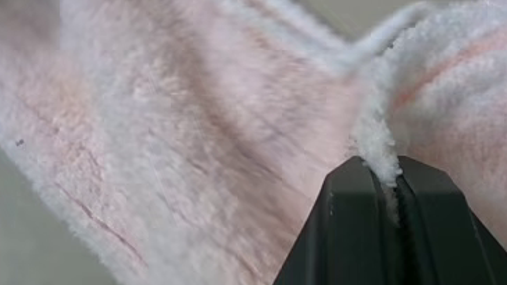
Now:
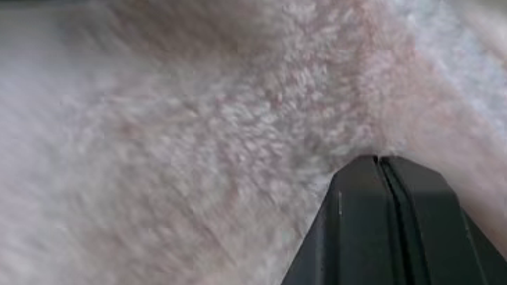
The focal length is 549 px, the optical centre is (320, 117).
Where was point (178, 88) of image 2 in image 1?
hidden
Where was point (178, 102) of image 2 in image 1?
hidden
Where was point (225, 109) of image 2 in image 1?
hidden
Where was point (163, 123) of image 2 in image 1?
hidden
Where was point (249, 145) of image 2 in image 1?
hidden
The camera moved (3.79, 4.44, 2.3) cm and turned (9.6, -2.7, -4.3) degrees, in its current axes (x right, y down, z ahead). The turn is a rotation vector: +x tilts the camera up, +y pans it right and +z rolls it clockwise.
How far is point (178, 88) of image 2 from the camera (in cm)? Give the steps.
Same point in image 1: hidden, so can't triangulate
Estimated depth ≈ 9.9 cm
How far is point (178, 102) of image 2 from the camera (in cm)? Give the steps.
Same point in image 1: hidden, so can't triangulate
Estimated depth ≈ 9.8 cm
